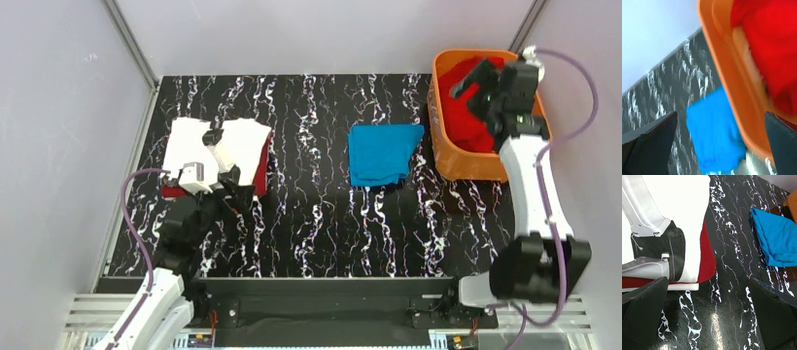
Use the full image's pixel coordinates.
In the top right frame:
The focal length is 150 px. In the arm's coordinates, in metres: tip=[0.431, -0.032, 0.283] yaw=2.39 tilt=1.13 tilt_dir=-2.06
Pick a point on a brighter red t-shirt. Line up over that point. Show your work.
Brighter red t-shirt: pixel (790, 54)
Spot straight below the gripper: (774, 120)
Error right in the image ≈ 0.057 m
Error up in the image ≈ 0.130 m
Image right, in the arm's axes = (cos(yaw), sin(yaw)) = (cos(2.39), sin(2.39)) = (-0.731, 0.683)
Image up, in the arm's axes = (-sin(yaw), cos(yaw)) = (-0.683, -0.731)
Move = error right × image right + error up × image up = 0.057 × (-0.731, 0.683) + 0.130 × (-0.683, -0.731) = (-0.130, -0.056) m
Goal = tip + move = (0.431, -0.032) + (-0.130, -0.056) = (0.301, -0.088) m
Length of the move = √((-0.130)² + (-0.056)²) = 0.142 m
Lined up before moving (within 0.02 m)? 0.142 ≥ 0.02, so no
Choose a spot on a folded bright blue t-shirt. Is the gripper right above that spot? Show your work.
Folded bright blue t-shirt: pixel (714, 134)
Spot straight below the gripper: (774, 120)
Error right in the image ≈ -0.147 m
Error up in the image ≈ -0.035 m
Image right, in the arm's axes = (cos(yaw), sin(yaw)) = (cos(2.39), sin(2.39)) = (-0.731, 0.683)
Image up, in the arm's axes = (-sin(yaw), cos(yaw)) = (-0.683, -0.731)
Move = error right × image right + error up × image up = -0.147 × (-0.731, 0.683) + (-0.035) × (-0.683, -0.731) = (0.131, -0.075) m
Goal = tip + move = (0.431, -0.032) + (0.131, -0.075) = (0.562, -0.107) m
Length of the move = √(0.131² + (-0.075)²) = 0.151 m
Lined up (within 0.02 m)? 0.151 ≥ 0.02, so no
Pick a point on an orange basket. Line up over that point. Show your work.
Orange basket: pixel (732, 74)
Spot straight below the gripper: (774, 120)
Error right in the image ≈ -0.047 m
Error up in the image ≈ 0.086 m
Image right, in the arm's axes = (cos(yaw), sin(yaw)) = (cos(2.39), sin(2.39)) = (-0.731, 0.683)
Image up, in the arm's axes = (-sin(yaw), cos(yaw)) = (-0.683, -0.731)
Move = error right × image right + error up × image up = -0.047 × (-0.731, 0.683) + 0.086 × (-0.683, -0.731) = (-0.024, -0.095) m
Goal = tip + move = (0.431, -0.032) + (-0.024, -0.095) = (0.407, -0.127) m
Length of the move = √((-0.024)² + (-0.095)²) = 0.098 m
Lined up before moving (within 0.02 m)? 0.098 ≥ 0.02, so no
